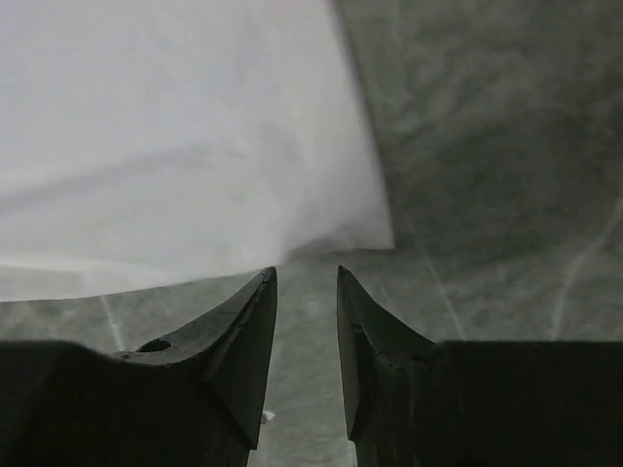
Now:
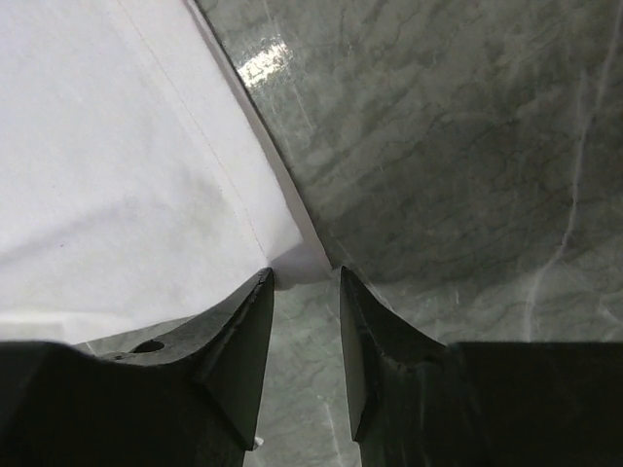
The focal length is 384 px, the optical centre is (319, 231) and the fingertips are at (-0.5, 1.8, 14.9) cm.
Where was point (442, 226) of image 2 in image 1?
[504, 205]
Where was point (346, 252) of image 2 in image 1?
[408, 222]
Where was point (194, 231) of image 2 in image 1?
[262, 185]
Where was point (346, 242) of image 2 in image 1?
[411, 212]
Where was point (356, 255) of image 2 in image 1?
[418, 226]
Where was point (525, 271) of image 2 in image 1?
[567, 255]
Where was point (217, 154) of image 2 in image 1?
[308, 110]
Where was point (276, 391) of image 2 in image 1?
[301, 362]
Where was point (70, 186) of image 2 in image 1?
[136, 123]
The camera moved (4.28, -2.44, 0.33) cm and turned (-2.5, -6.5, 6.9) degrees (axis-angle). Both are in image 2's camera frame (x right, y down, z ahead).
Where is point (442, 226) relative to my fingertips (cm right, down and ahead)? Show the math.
Match in image 1: (504, 205)
Lens distortion: small
Without the rotation = (504, 205) rotated by (2.5, 6.5, -6.9) degrees = (556, 160)
Parallax in x = 556 - 442 = 114 px
Pixels from centre = 556 - 319 = 237 px
Depth = (focal length * move right - pixels from centre * move ahead) / parallax = (384 * 4.28 - 237 * 0.33) / 114 = (1643.52 - 78.21) / 114 = 1565.31 / 114 = 13.7 cm
Right of the camera = (x - centre x) * depth / focal length = (442 - 319) * 13.7 / 384 = 4.4 cm
Down from the camera = (y - centre y) * depth / focal length = (226 - 231) * 13.7 / 384 = -0.2 cm
Offset = (right, down, depth) - fingertips = (4.4, -0.2, 13.7) - (-0.5, 1.8, 14.9) = (4.9, -2.0, -1.2) cm
Between the fingers? no
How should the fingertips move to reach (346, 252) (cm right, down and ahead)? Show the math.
Match in image 1: (408, 222)
Lens distortion: small
Without the rotation = (408, 222) rotated by (2.5, 6.5, -6.9) degrees = (453, 191)
Parallax in x = 453 - 346 = 107 px
Pixels from centre = 453 - 319 = 134 px
Depth = (focal length * move right - pixels from centre * move ahead) / parallax = (384 * 4.28 - 134 * 0.33) / 107 = (1643.52 - 44.22) / 107 = 1599.3 / 107 = 14.9 cm
Right of the camera = (x - centre x) * depth / focal length = (346 - 319) * 14.9 / 384 = 1.0 cm
Down from the camera = (y - centre y) * depth / focal length = (252 - 231) * 14.9 / 384 = 0.8 cm
Offset = (right, down, depth) - fingertips = (1.0, 0.8, 14.9) - (-0.5, 1.8, 14.9) = (1.5, -1.0, 0.0) cm
Between the fingers? maybe
